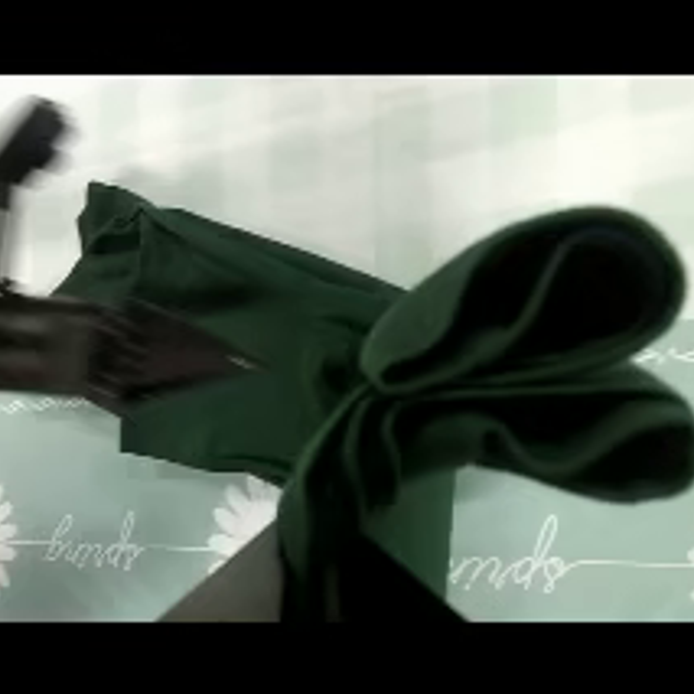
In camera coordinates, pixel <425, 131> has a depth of 50 cm.
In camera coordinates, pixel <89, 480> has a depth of 58 cm.
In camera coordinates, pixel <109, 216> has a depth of 58 cm.
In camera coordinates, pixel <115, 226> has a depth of 57 cm.
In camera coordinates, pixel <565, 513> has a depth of 43 cm.
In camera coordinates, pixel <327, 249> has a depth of 52 cm.
